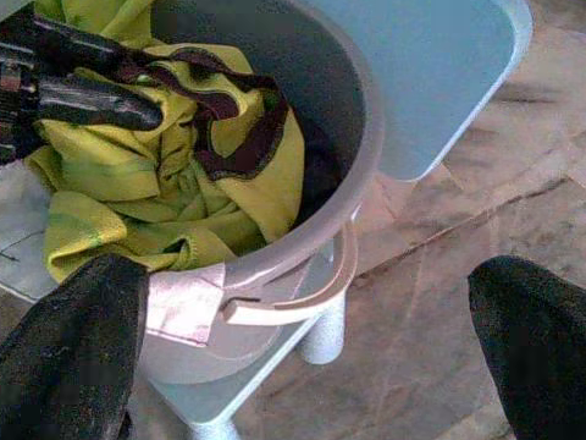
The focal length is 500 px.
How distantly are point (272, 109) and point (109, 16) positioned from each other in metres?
0.173

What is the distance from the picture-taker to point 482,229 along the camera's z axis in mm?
1044

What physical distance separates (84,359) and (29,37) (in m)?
0.262

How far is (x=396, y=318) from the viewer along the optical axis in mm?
911

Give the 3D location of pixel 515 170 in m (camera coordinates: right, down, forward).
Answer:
(0.509, -0.112, 1.146)

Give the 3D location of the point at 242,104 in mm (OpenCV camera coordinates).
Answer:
(-36, -81, 350)

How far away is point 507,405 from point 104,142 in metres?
0.286

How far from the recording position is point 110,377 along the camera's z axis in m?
0.077

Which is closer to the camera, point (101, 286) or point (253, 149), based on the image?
point (101, 286)

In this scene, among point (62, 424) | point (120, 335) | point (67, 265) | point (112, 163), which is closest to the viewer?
point (62, 424)

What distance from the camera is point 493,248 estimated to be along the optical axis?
3.343ft

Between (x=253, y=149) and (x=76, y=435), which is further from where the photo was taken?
(x=253, y=149)

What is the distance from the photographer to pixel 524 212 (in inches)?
42.54

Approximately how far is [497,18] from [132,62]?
26.1 cm

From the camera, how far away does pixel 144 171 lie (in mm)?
329

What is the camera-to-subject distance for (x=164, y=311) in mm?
254

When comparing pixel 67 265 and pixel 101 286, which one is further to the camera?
pixel 67 265

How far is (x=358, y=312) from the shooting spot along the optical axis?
2.986 ft

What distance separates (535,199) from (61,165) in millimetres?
1043

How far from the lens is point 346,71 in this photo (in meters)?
0.402

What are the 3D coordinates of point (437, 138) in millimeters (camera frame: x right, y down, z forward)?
(128, -71, 442)

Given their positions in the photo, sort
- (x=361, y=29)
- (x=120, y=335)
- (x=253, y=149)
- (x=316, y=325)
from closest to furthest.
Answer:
1. (x=120, y=335)
2. (x=253, y=149)
3. (x=361, y=29)
4. (x=316, y=325)

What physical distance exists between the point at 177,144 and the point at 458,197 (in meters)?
0.859
